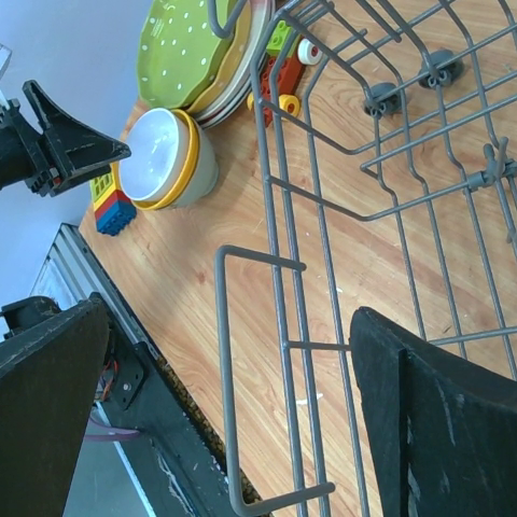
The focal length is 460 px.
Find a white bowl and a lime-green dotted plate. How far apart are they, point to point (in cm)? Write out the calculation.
White bowl: at (159, 134), depth ~ 54.8 cm
Lime-green dotted plate: at (181, 49), depth ~ 57.5 cm
Difference in the image plane ~ 11.6 cm
Depth difference = 57.5 - 54.8 = 2.7 cm
Total distance = sqrt(difference in the image plane**2 + depth difference**2) = sqrt(11.6**2 + 2.7**2) = 11.9 cm
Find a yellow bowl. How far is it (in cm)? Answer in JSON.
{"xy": [163, 204], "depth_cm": 52.1}
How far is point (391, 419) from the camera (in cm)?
10.3
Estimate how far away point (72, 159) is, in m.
0.467
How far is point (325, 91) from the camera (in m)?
0.490
